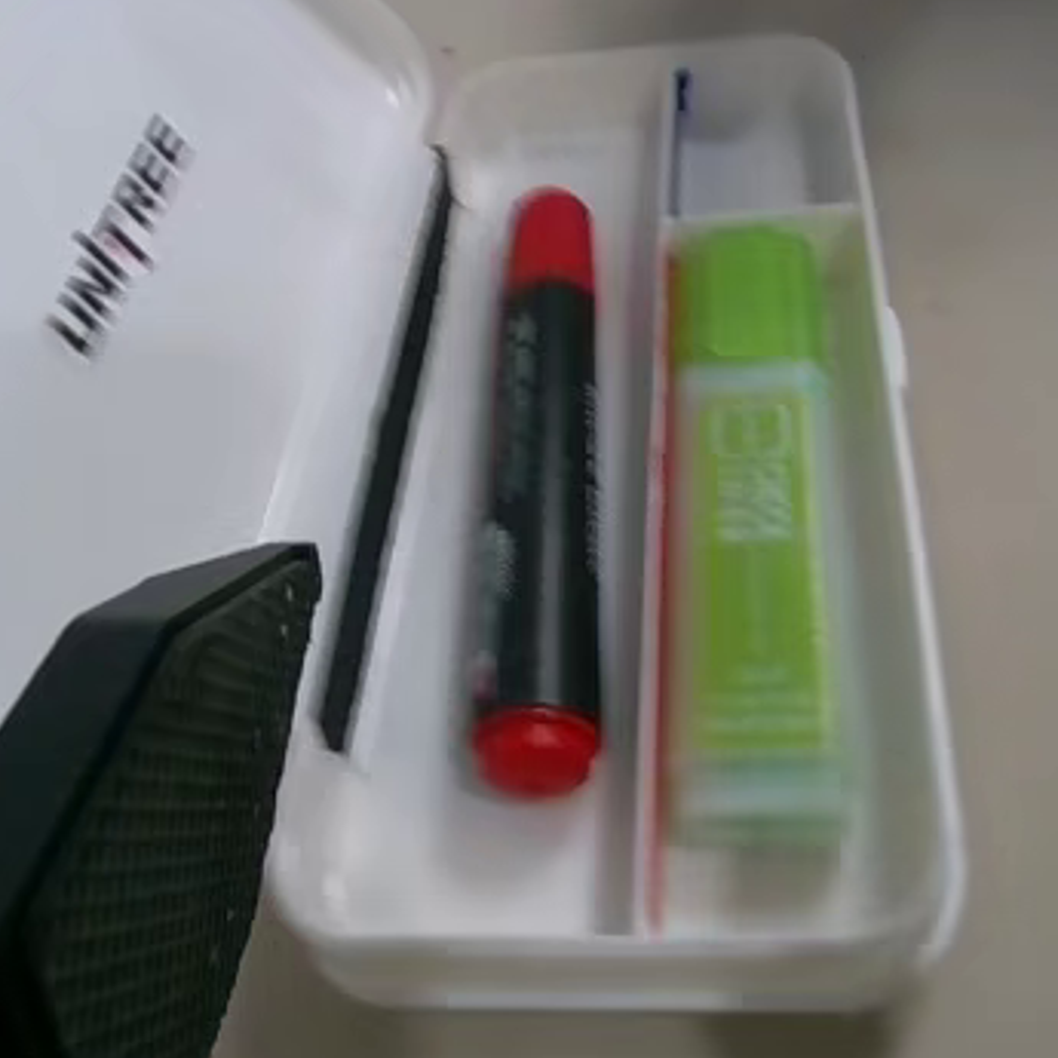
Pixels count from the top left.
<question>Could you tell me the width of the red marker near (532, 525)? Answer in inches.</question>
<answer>0.7</answer>
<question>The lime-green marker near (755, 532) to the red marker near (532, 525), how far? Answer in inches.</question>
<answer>1.3</answer>
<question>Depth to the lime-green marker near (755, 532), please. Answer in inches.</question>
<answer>7.0</answer>
